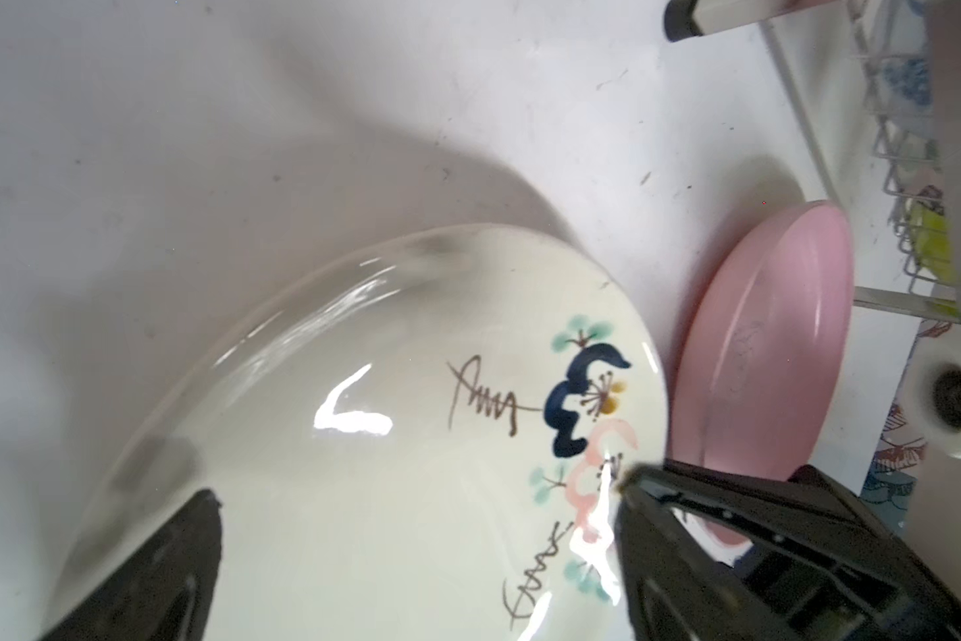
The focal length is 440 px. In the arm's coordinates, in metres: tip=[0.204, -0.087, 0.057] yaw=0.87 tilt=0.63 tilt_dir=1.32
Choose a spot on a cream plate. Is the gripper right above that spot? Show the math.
Cream plate: at (415, 419)
Going straight down, the gripper lands at: (336, 423)
Error right in the picture ≈ 0.025 m
Error up in the picture ≈ -0.006 m
Picture right, in the arm's axes = (cos(yaw), sin(yaw)) = (cos(0.87), sin(0.87)) = (0.645, 0.764)
Picture up, in the arm's axes = (-sin(yaw), cos(yaw)) = (-0.764, 0.645)
Move = error right × picture right + error up × picture up = 0.025 × (0.645, 0.764) + (-0.006) × (-0.764, 0.645) = (0.021, 0.015) m
Goal = tip + move = (0.204, -0.087) + (0.021, 0.015) = (0.225, -0.072) m
Distance to move = √(0.021² + 0.015²) = 0.026 m
Lined up (within 0.02 m)? 0.026 ≥ 0.02, so no
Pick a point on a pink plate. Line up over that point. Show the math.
Pink plate: at (802, 312)
Going straight down, the gripper lands at: (336, 423)
Error right in the picture ≈ 0.336 m
Error up in the picture ≈ -0.029 m (measured in the arm's xy plane; from this camera angle, the point appears above the landing spot)
Picture right, in the arm's axes = (cos(yaw), sin(yaw)) = (cos(0.87), sin(0.87)) = (0.645, 0.764)
Picture up, in the arm's axes = (-sin(yaw), cos(yaw)) = (-0.764, 0.645)
Move = error right × picture right + error up × picture up = 0.336 × (0.645, 0.764) + (-0.029) × (-0.764, 0.645) = (0.239, 0.238) m
Goal = tip + move = (0.204, -0.087) + (0.239, 0.238) = (0.443, 0.151) m
Distance to move = √(0.239² + 0.238²) = 0.337 m
Lined up already (within 0.02 m)? 0.337 ≥ 0.02, so no
